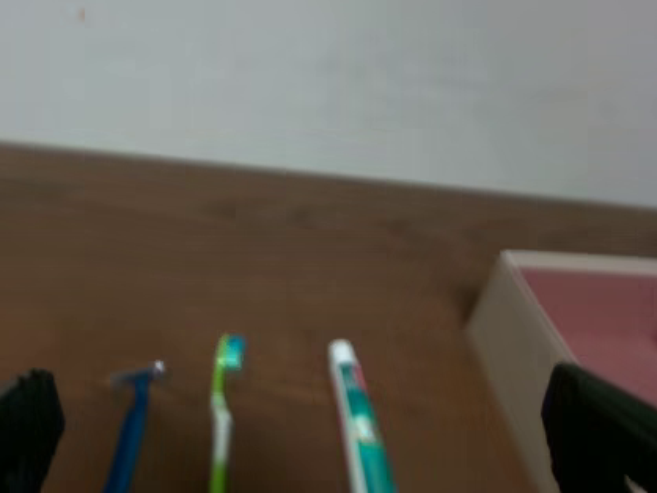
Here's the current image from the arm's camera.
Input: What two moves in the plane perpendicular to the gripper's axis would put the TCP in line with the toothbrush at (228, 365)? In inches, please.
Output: left by 1.8 in, down by 8.0 in
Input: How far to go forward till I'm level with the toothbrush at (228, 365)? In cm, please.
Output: 22.5 cm
